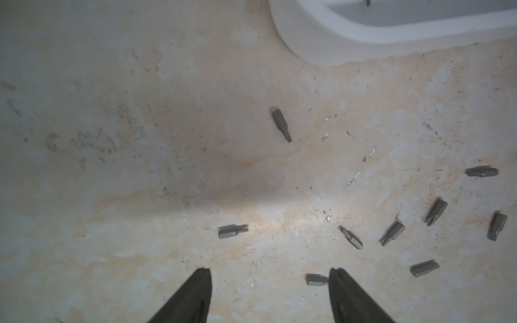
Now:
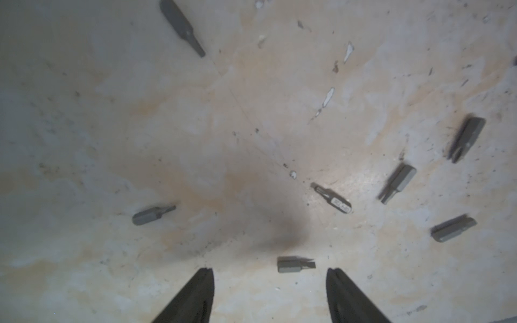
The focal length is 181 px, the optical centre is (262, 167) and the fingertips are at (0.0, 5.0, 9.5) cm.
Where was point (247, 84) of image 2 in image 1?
[310, 160]
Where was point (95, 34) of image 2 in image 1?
[227, 119]
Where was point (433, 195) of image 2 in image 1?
[413, 244]
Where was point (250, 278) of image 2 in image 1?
[284, 287]
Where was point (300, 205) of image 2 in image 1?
[329, 239]
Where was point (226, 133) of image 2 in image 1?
[291, 187]
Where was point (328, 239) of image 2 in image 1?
[343, 265]
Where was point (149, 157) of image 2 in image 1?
[238, 194]
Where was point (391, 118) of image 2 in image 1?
[393, 192]
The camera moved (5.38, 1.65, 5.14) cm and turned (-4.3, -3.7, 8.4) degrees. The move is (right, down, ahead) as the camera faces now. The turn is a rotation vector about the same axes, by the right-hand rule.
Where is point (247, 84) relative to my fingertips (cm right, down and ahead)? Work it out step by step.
Match in image 1: (310, 160)
Lens distortion: small
Corrected for the turn = (310, 160) rotated by (4.3, 3.7, -8.4) degrees = (321, 138)
Shift in x = 321 − 247 = 74 px
Pixels from centre = 321 − 262 = 59 px
Depth = (focal length × move right − pixels from centre × move ahead) ÷ shift = (181 × 5.38 − 59 × 5.14) ÷ 74 = (973.78 − 303.26) ÷ 74 = 670.52 ÷ 74 = 9.1 cm
Right of the camera ≈ -0.8 cm
Down from the camera ≈ -3.9 cm
From the fingertips = (right, down, depth) − fingertips = (-0.8, -3.9, 9.1) − (0.0, 5.0, 9.5) = (-0.8, -8.9, -0.4) cm
If I closed now, would that point be between the fingertips? no
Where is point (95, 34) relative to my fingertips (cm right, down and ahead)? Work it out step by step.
Match in image 1: (227, 119)
Lens distortion: small
Corrected for the turn = (227, 119) rotated by (4.3, 3.7, -8.4) degrees = (231, 110)
Shift in x = 231 − 95 = 136 px
Pixels from centre = 231 − 262 = -31 px
Depth = (focal length × move right − pixels from centre × move ahead) ÷ shift = (181 × 5.38 − (-31) × 5.14) ÷ 136 = (973.78 − (-159.34)) ÷ 136 = 1133.12 ÷ 136 = 8.3 cm
Right of the camera ≈ -7.7 cm
Down from the camera ≈ -5.7 cm
From the fingertips = (right, down, depth) − fingertips = (-7.7, -5.7, 8.3) − (0.0, 5.0, 9.5) = (-7.7, -10.7, -1.2) cm
If I closed now, would that point be between the fingertips? no
